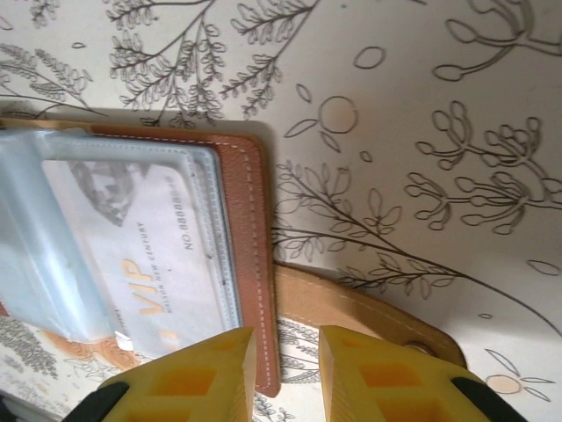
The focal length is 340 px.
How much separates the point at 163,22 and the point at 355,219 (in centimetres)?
6.9

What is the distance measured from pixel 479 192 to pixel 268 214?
0.053 m

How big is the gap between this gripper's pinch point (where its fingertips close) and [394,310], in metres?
0.032

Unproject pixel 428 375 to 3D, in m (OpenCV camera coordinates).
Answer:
(0.027, 0.031, 0.064)

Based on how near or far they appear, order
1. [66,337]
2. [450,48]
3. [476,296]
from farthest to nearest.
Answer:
[66,337] → [476,296] → [450,48]

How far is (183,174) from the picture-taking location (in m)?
0.093

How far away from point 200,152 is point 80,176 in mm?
45

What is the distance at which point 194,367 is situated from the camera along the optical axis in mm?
70

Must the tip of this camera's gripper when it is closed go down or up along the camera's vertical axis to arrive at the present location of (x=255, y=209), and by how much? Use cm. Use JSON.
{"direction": "up", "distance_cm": 3.6}

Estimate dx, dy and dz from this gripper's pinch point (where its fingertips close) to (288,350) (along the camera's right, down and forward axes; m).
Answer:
(0.001, 0.016, 0.033)

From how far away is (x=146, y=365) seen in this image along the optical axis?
7.0 centimetres

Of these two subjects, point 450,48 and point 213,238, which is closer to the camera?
point 450,48

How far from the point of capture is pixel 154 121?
0.100m

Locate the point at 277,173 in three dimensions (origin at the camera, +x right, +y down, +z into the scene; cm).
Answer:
(-0.2, -1.0, 9.3)

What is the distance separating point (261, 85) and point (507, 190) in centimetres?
6.1

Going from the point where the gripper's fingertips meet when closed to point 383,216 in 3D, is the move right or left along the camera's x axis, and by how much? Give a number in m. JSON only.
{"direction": "right", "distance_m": 0.024}

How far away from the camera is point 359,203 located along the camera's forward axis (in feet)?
0.289

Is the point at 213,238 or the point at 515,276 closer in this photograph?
the point at 515,276

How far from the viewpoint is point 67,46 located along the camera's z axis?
0.324 feet

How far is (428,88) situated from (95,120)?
0.098 metres

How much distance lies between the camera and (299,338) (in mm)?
121

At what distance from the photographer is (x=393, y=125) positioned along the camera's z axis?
76 millimetres

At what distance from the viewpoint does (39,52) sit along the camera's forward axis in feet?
0.340

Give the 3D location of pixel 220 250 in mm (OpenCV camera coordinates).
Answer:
(-19, 12, 104)

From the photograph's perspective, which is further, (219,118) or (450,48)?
(219,118)

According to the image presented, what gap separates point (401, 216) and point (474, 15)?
0.044 meters

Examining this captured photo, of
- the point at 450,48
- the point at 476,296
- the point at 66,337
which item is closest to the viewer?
the point at 450,48
